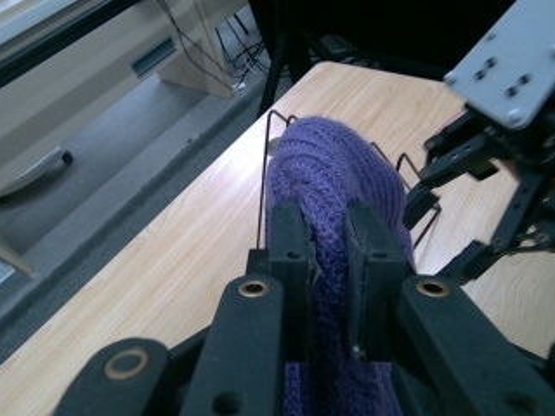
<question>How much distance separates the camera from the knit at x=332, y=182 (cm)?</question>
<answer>11.0 centimetres</answer>
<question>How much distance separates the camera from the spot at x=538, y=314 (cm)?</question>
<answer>37.4 centimetres</answer>
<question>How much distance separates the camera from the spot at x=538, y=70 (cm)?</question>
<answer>17.6 centimetres</answer>
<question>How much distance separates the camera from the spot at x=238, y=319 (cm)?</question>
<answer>6.3 centimetres</answer>
